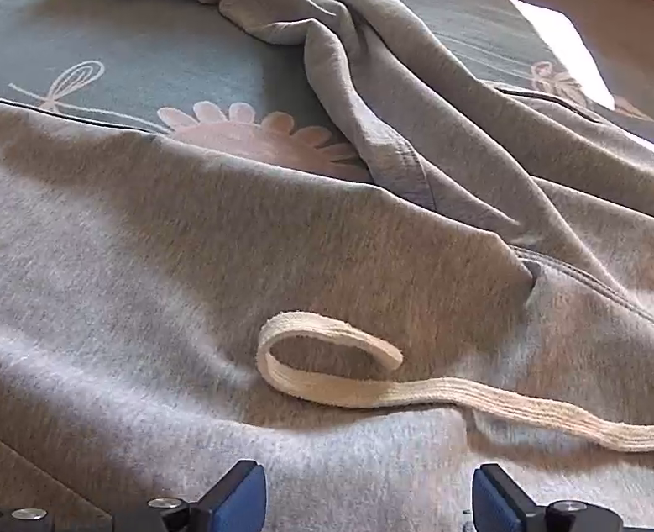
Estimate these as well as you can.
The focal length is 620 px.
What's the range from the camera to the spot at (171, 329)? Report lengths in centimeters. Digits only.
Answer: 25.9
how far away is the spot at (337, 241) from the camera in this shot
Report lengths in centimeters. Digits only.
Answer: 29.5
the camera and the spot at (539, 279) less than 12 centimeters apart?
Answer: no
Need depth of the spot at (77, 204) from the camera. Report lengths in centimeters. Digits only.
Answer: 31.4
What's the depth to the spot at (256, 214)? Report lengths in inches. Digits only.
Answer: 12.0
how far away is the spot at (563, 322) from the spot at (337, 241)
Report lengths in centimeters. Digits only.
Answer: 11.2
